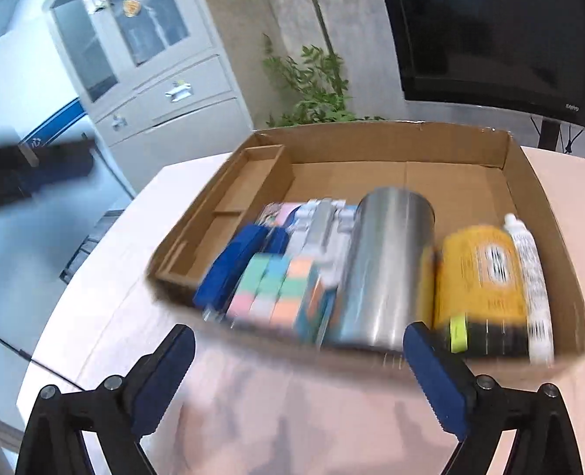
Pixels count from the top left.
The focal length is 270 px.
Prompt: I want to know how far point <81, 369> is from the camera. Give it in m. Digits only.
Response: 0.299

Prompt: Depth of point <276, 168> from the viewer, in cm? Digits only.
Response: 37.9

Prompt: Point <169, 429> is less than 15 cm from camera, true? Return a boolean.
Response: false

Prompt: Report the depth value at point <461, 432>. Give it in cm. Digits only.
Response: 4.8

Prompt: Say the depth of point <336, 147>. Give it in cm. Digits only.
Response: 41.1

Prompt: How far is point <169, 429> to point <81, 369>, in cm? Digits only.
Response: 23.1

